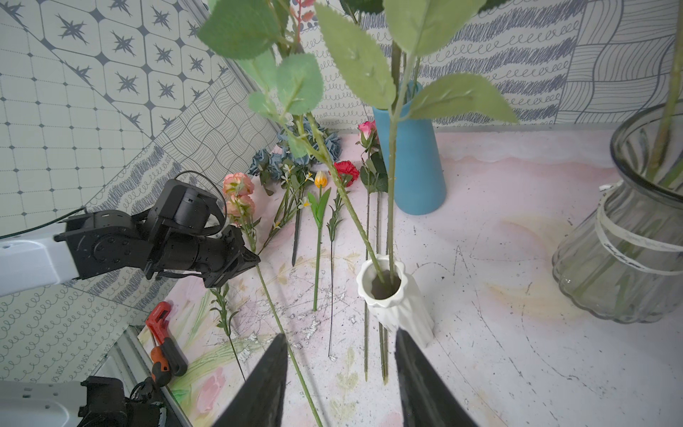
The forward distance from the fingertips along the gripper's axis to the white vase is 10.7 cm.
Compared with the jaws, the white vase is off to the right.
